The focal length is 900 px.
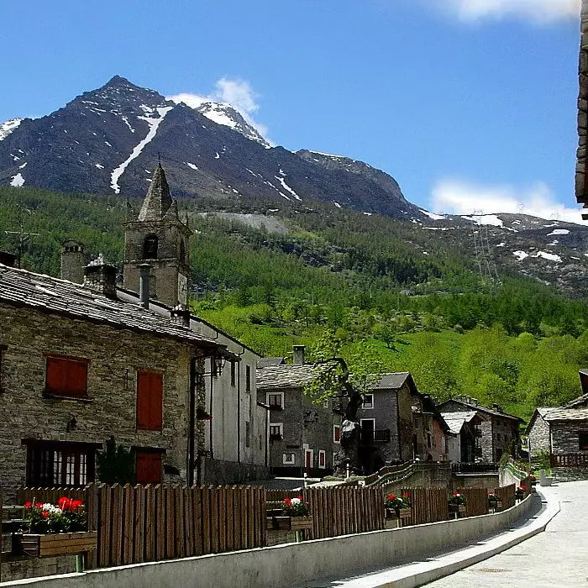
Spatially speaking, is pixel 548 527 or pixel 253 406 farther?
pixel 253 406

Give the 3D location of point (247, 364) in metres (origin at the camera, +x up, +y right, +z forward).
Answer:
(-4.14, -2.75, 53.25)

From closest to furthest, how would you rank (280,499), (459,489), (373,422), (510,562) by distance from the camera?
(280,499)
(510,562)
(459,489)
(373,422)

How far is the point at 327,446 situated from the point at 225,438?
19882mm

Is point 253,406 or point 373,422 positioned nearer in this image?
point 253,406

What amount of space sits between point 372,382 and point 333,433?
17.0 ft

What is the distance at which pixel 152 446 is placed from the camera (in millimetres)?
28969

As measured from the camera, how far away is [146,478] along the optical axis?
1125 inches

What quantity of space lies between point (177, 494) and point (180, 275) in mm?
60049

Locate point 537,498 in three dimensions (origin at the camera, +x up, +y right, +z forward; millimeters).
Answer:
(-9437, 11219, 41625)

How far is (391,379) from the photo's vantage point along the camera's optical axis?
7738cm

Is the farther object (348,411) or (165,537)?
(348,411)

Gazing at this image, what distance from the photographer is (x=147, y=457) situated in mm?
28828

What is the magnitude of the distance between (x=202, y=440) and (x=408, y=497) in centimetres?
1481

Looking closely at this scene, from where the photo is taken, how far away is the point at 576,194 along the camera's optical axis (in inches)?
484

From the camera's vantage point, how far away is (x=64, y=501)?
10828mm

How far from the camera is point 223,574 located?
11.5m

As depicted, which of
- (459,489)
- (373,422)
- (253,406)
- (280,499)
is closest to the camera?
(280,499)

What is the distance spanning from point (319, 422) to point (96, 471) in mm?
40564

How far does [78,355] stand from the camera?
87.1 feet

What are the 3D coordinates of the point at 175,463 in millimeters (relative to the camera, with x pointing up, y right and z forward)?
(-5643, -3963, 30078)

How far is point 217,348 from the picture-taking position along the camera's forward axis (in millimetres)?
31109

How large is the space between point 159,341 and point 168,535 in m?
18.9
